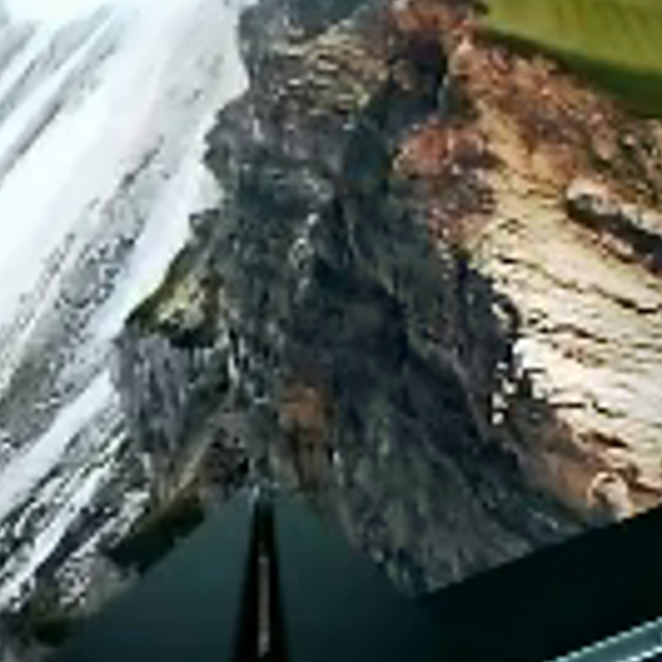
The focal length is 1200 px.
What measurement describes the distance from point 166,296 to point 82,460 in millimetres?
68

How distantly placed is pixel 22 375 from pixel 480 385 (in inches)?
6.83

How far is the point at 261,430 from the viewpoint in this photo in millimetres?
445

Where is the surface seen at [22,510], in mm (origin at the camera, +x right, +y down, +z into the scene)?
(-111, 65, 422)

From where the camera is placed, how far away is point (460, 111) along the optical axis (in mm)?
472

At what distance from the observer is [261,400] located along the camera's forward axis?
44.6 centimetres

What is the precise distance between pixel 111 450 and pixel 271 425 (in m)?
0.060

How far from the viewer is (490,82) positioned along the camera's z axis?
47.6cm

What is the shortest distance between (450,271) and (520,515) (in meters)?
0.098

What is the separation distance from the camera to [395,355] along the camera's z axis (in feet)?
1.507

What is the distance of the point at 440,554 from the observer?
1.499 feet

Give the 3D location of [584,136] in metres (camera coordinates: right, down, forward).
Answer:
(0.100, -0.077, 0.484)

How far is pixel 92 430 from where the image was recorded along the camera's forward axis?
43.0 centimetres

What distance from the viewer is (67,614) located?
423 mm

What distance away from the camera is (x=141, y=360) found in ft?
1.430

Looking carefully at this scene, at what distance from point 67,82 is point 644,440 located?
262mm

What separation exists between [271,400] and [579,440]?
12.3 cm

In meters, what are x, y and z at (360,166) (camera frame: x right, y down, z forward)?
(0.011, -0.063, 0.461)
